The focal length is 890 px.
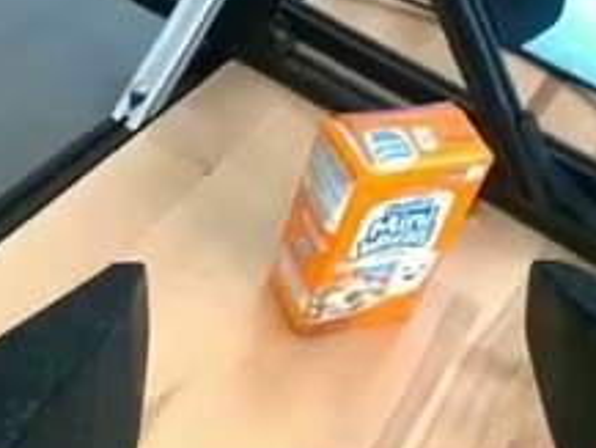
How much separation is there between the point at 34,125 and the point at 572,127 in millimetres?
1268

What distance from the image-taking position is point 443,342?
50.0 cm

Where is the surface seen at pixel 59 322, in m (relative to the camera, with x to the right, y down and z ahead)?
(-0.023, 0.010, 0.088)

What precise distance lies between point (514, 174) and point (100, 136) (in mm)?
258

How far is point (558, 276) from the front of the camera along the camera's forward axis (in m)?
0.10

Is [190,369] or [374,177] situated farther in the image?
[190,369]

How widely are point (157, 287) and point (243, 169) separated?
0.11 meters

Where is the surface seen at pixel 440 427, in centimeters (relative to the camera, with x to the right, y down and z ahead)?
(7.1, 10.1, 46.3)

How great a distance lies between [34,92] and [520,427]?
4.888 feet

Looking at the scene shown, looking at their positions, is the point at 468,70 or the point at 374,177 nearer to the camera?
the point at 374,177

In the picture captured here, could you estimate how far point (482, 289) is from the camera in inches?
20.94

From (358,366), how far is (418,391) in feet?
0.11

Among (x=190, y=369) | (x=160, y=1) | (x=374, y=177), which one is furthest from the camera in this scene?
(x=160, y=1)

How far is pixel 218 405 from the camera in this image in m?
0.44

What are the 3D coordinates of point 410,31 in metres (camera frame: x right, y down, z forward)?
(0.087, -0.151, 0.690)

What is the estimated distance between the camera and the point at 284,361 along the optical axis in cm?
46.6

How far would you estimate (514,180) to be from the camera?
1.846ft

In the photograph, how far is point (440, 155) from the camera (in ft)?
1.34

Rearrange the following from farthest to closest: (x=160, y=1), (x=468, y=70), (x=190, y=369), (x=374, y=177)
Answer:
(x=160, y=1)
(x=468, y=70)
(x=190, y=369)
(x=374, y=177)

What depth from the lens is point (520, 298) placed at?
0.54 meters

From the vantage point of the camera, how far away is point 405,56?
63.7 cm

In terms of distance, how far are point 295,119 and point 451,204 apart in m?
0.19

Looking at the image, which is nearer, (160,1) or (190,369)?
(190,369)
